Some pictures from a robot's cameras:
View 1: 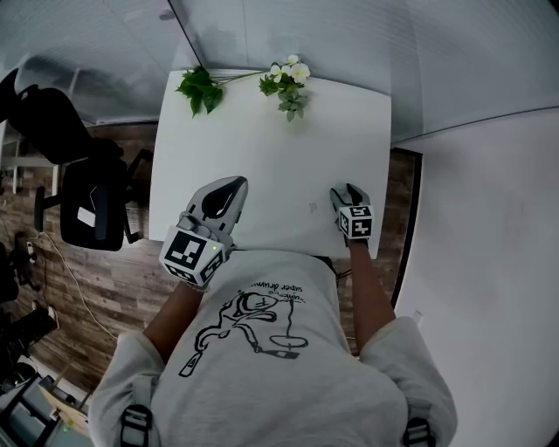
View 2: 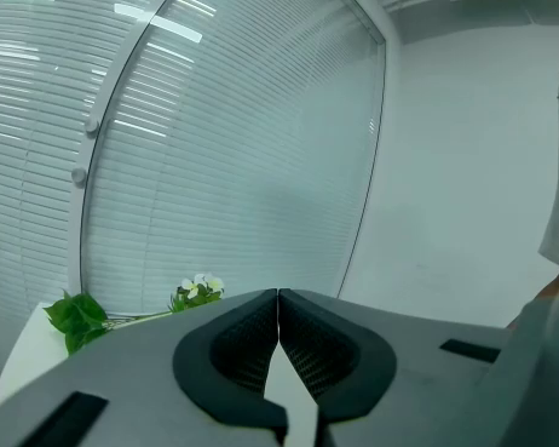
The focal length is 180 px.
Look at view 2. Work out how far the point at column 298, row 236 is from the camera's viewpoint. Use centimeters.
72
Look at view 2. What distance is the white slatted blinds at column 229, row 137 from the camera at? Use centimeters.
47
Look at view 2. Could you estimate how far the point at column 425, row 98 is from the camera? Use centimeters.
75
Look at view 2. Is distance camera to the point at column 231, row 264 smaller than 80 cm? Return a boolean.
true
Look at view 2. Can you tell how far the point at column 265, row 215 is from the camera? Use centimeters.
61
